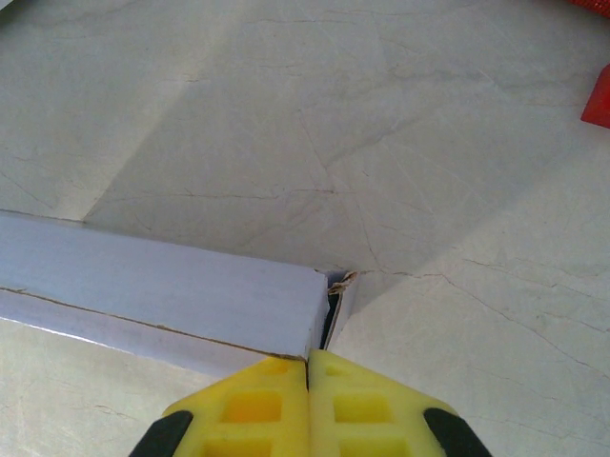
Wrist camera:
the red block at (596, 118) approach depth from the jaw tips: 14.4 centimetres
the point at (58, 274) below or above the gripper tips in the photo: above
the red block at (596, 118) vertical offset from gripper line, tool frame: up 3.7 centimetres
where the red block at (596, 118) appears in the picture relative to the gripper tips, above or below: above
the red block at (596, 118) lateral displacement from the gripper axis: right 16.1 centimetres
